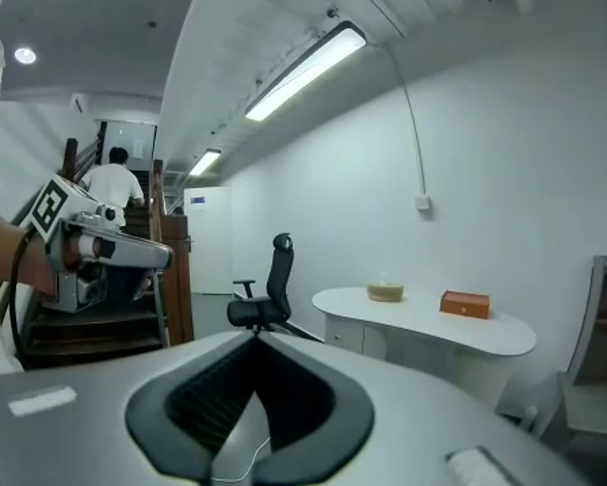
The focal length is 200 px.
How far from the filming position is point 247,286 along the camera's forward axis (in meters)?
2.167

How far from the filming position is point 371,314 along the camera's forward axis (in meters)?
1.045

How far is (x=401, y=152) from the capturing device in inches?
52.68

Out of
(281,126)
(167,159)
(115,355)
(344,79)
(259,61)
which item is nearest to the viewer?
(115,355)

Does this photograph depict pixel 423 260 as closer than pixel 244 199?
Yes

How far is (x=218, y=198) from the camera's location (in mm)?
3826

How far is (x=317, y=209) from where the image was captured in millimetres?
1986

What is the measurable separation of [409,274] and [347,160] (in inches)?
40.03

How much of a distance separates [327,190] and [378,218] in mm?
578

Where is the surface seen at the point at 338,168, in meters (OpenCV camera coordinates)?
(0.318, -0.650, 1.761)

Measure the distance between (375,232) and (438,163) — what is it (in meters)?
0.640

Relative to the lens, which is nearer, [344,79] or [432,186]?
[432,186]

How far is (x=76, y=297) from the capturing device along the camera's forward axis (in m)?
0.142

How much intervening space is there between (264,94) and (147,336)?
228.3 cm

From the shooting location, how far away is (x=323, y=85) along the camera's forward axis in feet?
5.746

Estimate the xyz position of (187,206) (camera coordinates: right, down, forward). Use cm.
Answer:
(-240.9, -77.1, 377.9)

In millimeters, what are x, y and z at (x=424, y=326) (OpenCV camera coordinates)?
(555, 373, 860)

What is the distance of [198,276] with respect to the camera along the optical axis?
3.833 m

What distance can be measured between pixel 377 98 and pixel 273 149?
146.7 cm

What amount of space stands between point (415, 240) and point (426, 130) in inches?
28.40

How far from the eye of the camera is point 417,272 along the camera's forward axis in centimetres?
133.3

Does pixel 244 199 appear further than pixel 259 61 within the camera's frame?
Yes

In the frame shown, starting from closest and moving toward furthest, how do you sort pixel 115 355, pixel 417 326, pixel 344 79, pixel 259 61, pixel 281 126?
pixel 417 326 < pixel 115 355 < pixel 259 61 < pixel 344 79 < pixel 281 126
